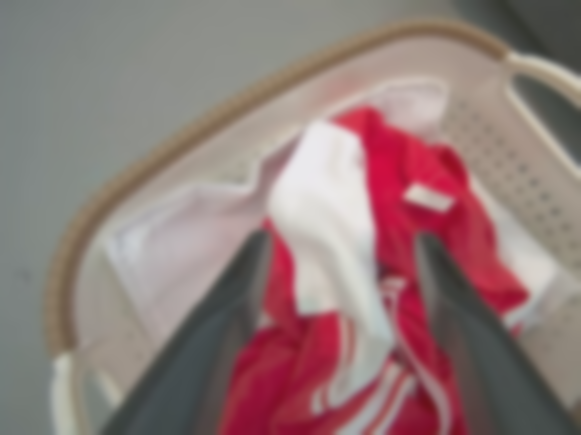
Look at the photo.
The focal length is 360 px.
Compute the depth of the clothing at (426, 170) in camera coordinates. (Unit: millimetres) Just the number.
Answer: 202
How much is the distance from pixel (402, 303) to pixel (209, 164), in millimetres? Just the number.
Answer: 136
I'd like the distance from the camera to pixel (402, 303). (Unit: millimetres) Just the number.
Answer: 187
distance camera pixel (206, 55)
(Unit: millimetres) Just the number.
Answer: 364
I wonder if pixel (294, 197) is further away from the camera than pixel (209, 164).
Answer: no
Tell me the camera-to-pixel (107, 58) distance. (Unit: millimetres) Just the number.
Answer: 362
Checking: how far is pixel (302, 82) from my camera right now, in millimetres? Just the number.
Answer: 212
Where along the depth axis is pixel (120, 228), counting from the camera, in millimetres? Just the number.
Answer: 191
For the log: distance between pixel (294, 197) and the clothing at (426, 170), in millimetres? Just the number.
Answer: 83
